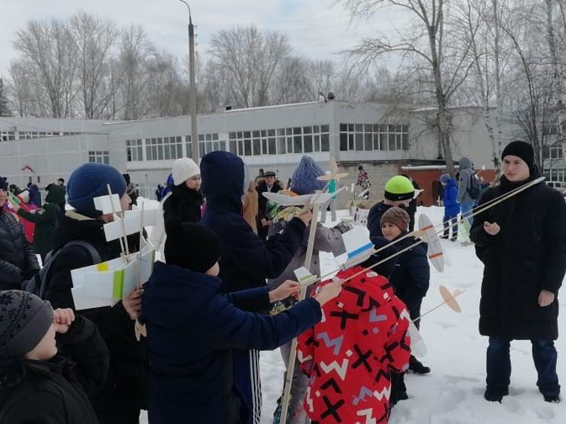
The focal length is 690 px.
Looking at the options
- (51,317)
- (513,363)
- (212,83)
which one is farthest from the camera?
(212,83)

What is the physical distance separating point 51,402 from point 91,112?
2848 inches

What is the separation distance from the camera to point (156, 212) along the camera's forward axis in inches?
134

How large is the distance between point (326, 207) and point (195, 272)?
181 centimetres

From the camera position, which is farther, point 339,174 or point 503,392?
point 503,392

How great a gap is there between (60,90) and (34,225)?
6401cm

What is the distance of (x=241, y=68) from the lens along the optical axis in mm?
71426

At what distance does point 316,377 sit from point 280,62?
229 feet

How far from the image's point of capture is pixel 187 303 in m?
2.72

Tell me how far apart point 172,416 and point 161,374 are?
7.0 inches

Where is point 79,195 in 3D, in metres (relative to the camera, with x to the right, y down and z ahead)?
(-1.07, -0.08, 3.68)

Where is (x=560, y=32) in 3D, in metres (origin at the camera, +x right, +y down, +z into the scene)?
(11.43, -7.38, 28.18)

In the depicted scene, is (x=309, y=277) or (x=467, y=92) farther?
(x=467, y=92)

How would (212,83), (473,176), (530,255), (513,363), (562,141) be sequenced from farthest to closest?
(212,83)
(562,141)
(473,176)
(513,363)
(530,255)

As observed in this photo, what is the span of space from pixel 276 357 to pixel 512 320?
253cm

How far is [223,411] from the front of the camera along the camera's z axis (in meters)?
2.79

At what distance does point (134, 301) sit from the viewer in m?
3.01

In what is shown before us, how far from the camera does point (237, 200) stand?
3.78 meters

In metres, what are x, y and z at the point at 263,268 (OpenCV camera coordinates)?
(-0.10, 0.31, 3.74)

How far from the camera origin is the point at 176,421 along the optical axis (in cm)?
278

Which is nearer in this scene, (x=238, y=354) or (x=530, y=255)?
(x=238, y=354)

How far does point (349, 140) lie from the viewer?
45.9 m

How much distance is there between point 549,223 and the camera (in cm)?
473
